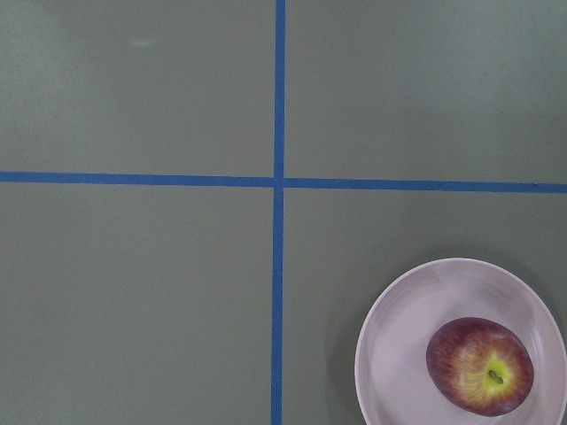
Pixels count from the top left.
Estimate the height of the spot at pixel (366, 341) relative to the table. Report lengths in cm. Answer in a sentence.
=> Measured up from the table, the spot at pixel (366, 341) is at 1.6cm.
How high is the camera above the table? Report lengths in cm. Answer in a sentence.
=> The camera is 40.1cm above the table.
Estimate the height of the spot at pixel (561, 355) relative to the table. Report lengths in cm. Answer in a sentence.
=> Relative to the table, the height of the spot at pixel (561, 355) is 2.5cm.
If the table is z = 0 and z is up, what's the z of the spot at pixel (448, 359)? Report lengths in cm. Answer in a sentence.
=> Measured up from the table, the spot at pixel (448, 359) is at 5.9cm.
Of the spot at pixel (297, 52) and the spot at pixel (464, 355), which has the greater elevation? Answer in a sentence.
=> Of the spot at pixel (297, 52) and the spot at pixel (464, 355), the spot at pixel (464, 355) is higher.
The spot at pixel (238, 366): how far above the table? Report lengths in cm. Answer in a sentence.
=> Measured up from the table, the spot at pixel (238, 366) is at 0.0cm.
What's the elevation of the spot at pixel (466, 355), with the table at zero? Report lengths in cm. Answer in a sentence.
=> The spot at pixel (466, 355) is 7.0cm above the table.
